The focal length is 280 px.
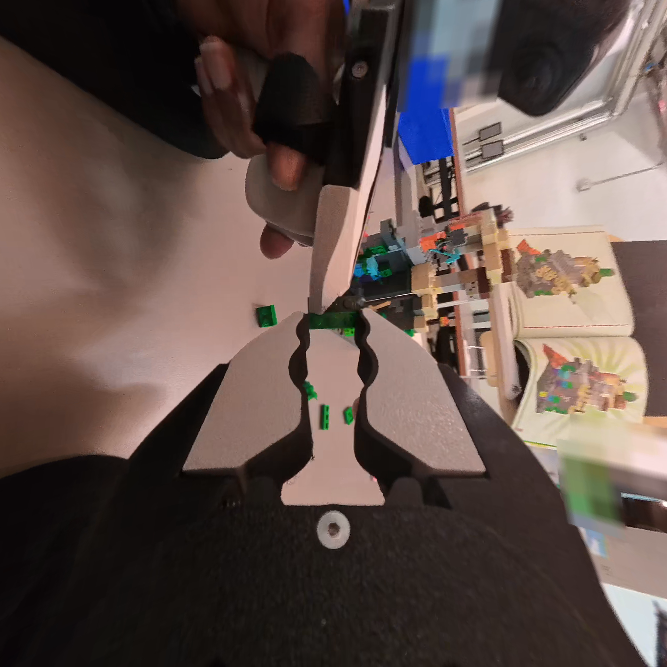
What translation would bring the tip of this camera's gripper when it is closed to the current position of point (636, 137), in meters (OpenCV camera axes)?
(4.047, -2.613, 3.597)

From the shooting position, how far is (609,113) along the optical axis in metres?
3.803

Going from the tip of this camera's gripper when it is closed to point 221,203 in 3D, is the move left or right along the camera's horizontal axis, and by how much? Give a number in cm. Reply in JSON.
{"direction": "left", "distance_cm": 8.0}

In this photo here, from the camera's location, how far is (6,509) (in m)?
0.091

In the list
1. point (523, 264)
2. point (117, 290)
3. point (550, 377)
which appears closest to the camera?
point (117, 290)

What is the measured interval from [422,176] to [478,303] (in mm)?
2961

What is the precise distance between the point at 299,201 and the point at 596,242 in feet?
1.927

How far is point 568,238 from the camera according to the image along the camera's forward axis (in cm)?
48.0

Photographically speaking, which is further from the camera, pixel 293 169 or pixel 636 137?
pixel 636 137

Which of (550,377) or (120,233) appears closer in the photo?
(120,233)

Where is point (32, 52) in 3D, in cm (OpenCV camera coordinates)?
(-12.8, -11.9, 11.9)

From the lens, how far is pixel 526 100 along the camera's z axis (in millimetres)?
138

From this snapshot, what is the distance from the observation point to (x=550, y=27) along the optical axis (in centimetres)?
11.1

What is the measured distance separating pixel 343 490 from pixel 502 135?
19.918ft

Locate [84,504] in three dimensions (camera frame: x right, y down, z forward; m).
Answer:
(-0.094, 0.065, 0.106)

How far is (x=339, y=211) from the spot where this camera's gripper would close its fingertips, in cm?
5.2

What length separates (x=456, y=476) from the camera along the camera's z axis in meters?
0.062

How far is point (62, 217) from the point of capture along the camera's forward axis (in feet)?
0.404

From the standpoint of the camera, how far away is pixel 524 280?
1.538 ft

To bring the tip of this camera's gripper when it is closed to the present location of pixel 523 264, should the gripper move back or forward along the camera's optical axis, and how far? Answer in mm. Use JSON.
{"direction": "forward", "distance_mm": 332}

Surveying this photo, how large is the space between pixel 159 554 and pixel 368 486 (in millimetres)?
346

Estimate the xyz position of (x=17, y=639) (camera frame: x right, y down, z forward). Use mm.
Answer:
(-100, 97, 88)

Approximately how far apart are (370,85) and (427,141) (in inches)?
28.68

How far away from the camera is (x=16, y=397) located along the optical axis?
106mm

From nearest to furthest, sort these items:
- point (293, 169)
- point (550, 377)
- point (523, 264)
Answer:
point (293, 169) < point (550, 377) < point (523, 264)

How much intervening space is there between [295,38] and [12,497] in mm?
187
